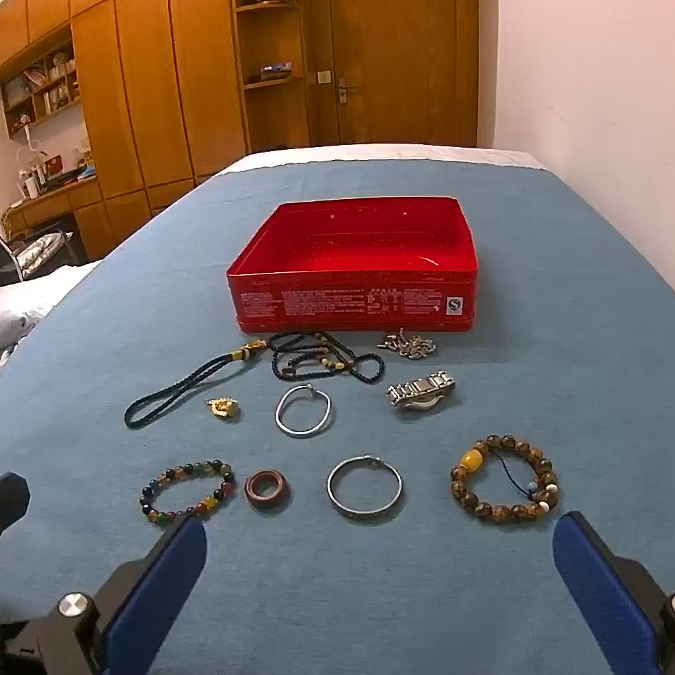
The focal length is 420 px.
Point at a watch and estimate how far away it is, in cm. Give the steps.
Location: (420, 390)
Edge pixels: (390, 403), (455, 384)
Size in pixels = sqrt((455 - 390)^2 + (403 - 384)^2) = 68 px
Real size: about 5.5 cm
Distance = focal length * real size / size in pixels = 420 * 5.5 / 68 = 34.0 cm
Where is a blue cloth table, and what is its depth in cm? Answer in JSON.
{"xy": [617, 363], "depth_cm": 36.7}
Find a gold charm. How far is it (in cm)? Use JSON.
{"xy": [222, 408], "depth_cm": 33.2}
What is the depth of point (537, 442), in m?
0.302
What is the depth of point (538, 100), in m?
1.105
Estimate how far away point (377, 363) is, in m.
0.372
